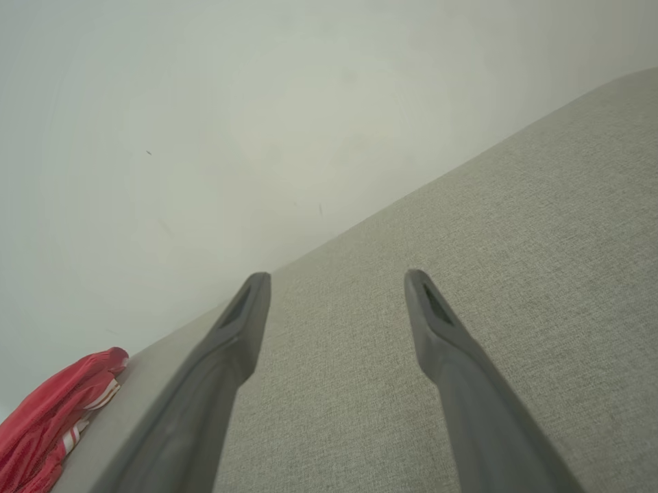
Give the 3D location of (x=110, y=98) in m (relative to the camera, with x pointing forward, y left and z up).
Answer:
(0.584, 0.357, 0.242)

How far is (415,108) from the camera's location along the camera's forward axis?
0.555 meters

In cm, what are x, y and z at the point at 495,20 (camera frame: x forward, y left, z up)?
(49.4, -24.4, 33.3)

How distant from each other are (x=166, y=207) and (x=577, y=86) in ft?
2.426

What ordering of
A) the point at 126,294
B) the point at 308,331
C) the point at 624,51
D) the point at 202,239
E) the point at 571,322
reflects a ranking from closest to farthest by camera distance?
the point at 571,322 → the point at 308,331 → the point at 624,51 → the point at 202,239 → the point at 126,294

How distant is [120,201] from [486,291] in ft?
2.219

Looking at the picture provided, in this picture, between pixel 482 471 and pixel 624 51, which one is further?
pixel 624 51

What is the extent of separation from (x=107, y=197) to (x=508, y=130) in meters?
0.733

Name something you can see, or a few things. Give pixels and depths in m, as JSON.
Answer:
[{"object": "garment", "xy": [40, 424], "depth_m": 0.416}]

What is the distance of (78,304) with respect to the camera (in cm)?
78.6

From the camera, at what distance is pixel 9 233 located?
71.2 cm

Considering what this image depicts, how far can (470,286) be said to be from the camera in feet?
0.780

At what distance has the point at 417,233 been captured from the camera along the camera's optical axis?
343 millimetres

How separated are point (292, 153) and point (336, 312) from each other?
37.1cm

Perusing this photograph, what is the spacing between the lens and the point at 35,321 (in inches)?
32.26

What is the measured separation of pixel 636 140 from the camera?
0.264 metres

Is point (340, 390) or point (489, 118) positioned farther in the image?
point (489, 118)

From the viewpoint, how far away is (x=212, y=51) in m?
0.543
